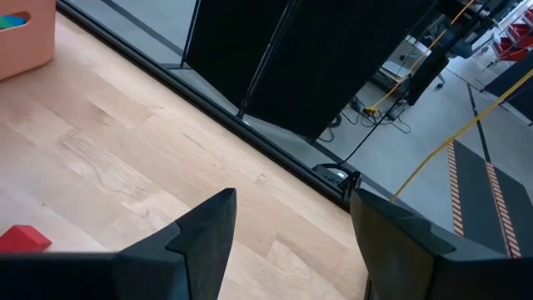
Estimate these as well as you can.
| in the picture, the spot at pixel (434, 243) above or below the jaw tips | below |
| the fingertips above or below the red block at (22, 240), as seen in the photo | above |
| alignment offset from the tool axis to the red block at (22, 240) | left by 244 mm; down by 112 mm |
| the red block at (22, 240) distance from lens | 253 mm |
